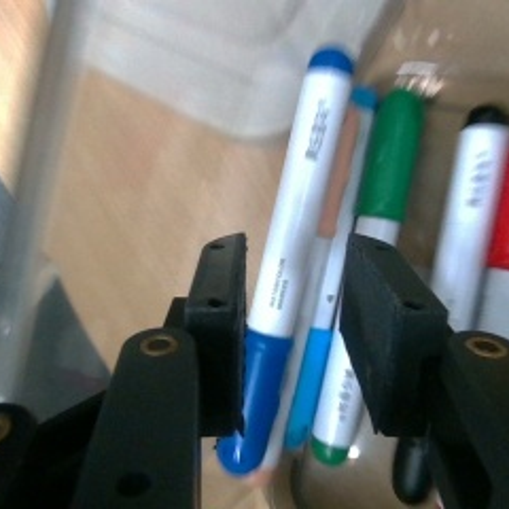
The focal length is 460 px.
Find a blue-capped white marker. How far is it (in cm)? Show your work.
Location: (304, 179)
Endpoints: (236, 474), (336, 49)
Apparent span = √((336 − 236)² + (474 − 49)²) = 437 px
True span ≈ 13.7 cm
Depth = focal length × true span ÷ apparent span = 460 × 13.7 ÷ 437 = 14.4 cm
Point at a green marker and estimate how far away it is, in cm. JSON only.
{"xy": [382, 160], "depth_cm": 16.1}
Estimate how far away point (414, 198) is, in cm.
17.4
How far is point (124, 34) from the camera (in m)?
0.221
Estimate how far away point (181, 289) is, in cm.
21.0
